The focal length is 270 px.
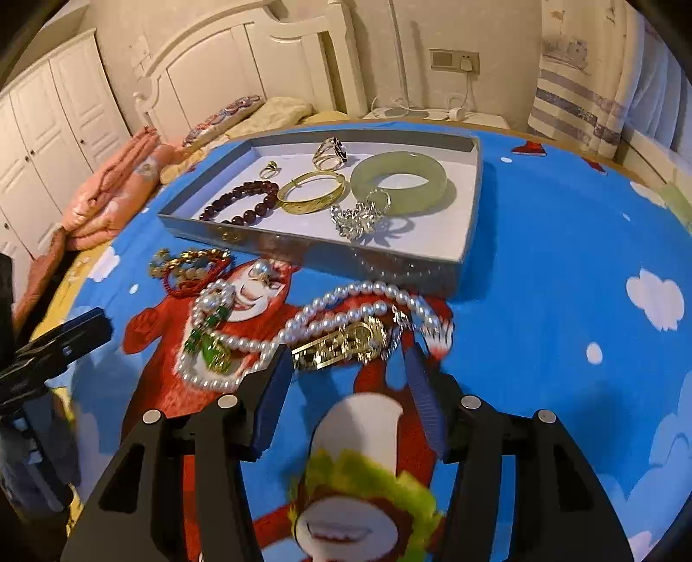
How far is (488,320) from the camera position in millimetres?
128

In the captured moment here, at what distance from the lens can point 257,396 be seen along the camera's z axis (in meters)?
0.080

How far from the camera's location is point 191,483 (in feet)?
0.313

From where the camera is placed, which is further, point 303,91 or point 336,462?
point 303,91

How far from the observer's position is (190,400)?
0.126 meters

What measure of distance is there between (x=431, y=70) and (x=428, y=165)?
85.2cm

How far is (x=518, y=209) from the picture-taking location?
0.579 feet

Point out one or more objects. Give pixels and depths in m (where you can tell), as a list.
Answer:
- dark red bead bracelet [247, 203]
- silver chain [359, 216]
- grey shallow box [469, 225]
- blue cartoon bedspread [562, 346]: 0.107 m
- nightstand [433, 115]: 0.730 m
- gold bangle [314, 197]

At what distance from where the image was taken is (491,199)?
0.188m

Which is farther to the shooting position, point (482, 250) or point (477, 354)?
point (482, 250)

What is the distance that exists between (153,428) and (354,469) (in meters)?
0.083

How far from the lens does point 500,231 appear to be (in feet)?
0.544

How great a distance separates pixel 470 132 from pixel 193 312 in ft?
1.141

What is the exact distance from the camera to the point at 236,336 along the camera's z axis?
5.86 inches

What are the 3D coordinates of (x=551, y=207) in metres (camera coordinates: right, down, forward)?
(0.174, -0.067, 0.172)

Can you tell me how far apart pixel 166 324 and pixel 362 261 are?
0.509ft

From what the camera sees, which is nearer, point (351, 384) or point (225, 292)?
point (351, 384)

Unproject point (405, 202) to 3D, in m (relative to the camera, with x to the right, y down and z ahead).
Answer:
(0.041, -0.059, 0.181)
